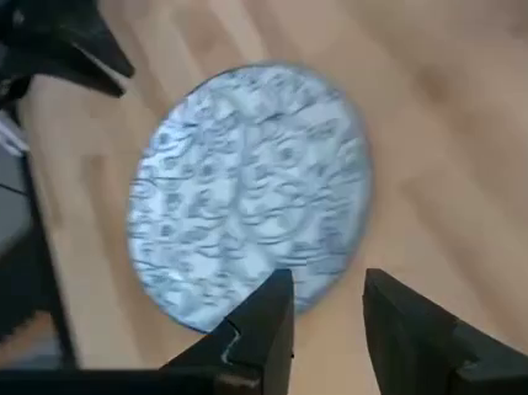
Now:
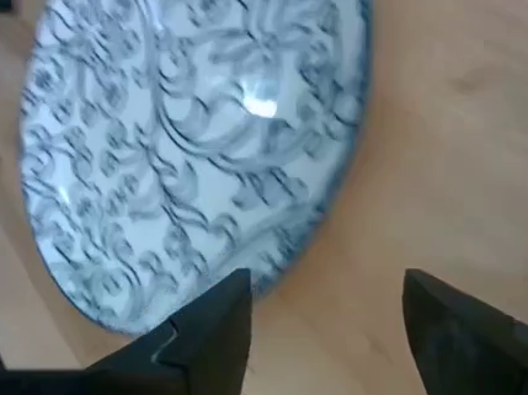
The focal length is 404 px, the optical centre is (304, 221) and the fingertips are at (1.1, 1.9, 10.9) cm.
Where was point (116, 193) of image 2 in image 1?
[191, 234]
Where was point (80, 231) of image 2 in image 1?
[160, 247]
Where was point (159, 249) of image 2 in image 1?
[210, 277]
